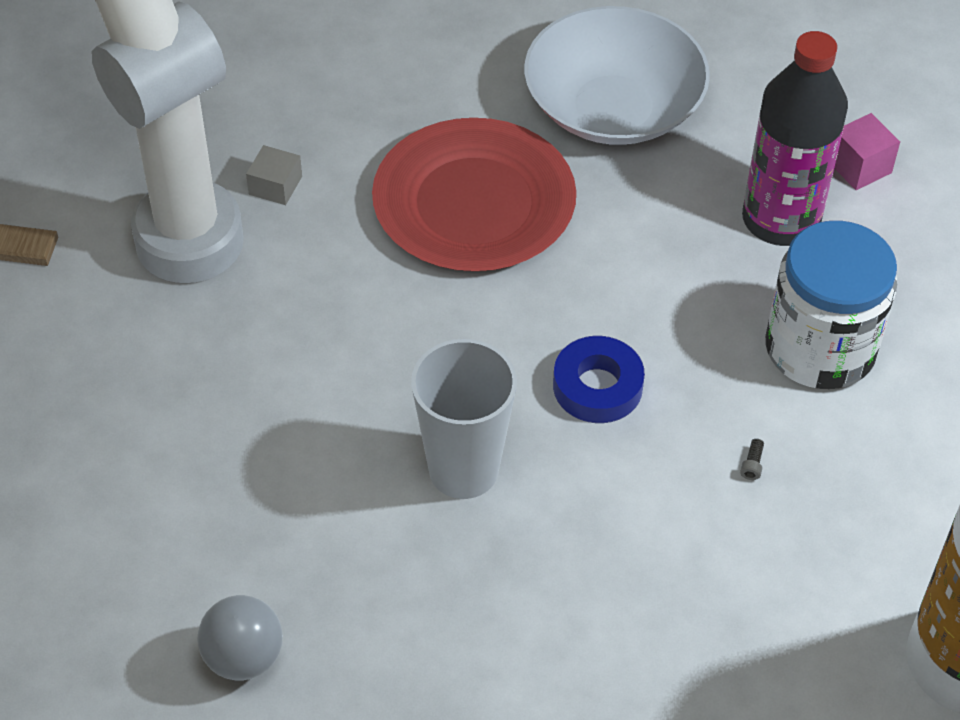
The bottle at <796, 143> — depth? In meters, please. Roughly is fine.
Maybe 1.4 metres.
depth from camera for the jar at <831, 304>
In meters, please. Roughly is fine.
It's roughly 1.4 metres from the lens.
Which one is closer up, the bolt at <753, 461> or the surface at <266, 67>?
The nearer one is the bolt at <753, 461>.
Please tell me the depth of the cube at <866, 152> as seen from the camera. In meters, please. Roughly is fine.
Roughly 1.5 metres from the viewpoint.
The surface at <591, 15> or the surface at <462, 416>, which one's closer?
The surface at <462, 416> is in front.
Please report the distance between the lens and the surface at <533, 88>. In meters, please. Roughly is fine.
Estimated at 1.6 metres.
